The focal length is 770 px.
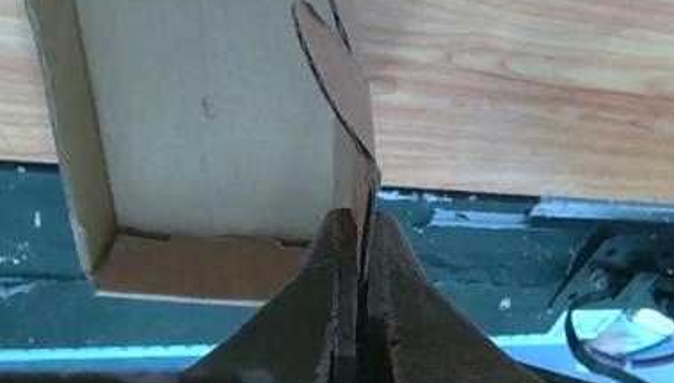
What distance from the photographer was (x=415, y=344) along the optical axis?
0.084 m

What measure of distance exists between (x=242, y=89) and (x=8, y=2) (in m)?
0.075

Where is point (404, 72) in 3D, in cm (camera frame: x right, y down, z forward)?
(2.6, -4.6, 29.1)

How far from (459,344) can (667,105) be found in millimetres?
297

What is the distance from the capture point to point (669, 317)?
45.6 centimetres

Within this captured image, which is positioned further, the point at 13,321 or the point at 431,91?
the point at 13,321

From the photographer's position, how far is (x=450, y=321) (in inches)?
3.65

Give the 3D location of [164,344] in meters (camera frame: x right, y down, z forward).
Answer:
(-0.084, 0.074, 0.388)

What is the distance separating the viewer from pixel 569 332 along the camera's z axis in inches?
18.69

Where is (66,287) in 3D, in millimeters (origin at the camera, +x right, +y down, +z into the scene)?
(-115, 40, 337)

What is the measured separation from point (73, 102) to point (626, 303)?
345 mm

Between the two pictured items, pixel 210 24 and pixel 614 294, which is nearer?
pixel 210 24

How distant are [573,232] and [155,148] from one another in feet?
0.765

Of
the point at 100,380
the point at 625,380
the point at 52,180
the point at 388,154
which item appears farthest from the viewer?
the point at 625,380

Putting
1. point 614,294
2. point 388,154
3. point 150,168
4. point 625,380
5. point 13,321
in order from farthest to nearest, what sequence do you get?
point 625,380 → point 614,294 → point 13,321 → point 388,154 → point 150,168

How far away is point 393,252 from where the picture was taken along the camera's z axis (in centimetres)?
11.9

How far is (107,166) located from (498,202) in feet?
0.607

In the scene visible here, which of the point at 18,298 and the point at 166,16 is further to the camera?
the point at 18,298

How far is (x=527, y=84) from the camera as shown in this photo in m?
0.310

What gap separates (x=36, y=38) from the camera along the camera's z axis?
0.726ft

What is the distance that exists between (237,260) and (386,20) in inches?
3.99

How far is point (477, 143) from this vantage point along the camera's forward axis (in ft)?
1.089

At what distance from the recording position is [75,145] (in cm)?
25.0
